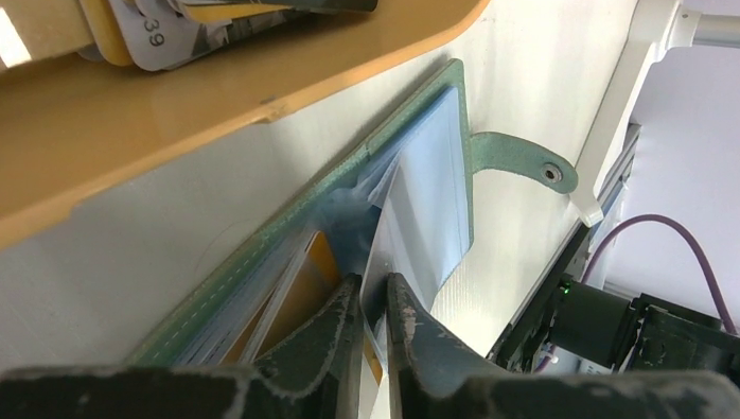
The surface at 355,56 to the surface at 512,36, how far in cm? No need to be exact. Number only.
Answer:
16
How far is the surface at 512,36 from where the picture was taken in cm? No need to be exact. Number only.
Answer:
21
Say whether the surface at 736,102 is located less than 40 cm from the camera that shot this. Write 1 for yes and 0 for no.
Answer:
0
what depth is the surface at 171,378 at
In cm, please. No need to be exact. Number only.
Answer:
3
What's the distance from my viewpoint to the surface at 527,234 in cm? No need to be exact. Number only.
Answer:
32
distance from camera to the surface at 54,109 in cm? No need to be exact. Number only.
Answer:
6
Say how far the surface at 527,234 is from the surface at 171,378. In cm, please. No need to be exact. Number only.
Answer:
31
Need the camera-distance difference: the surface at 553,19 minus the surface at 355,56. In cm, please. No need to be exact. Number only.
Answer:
17
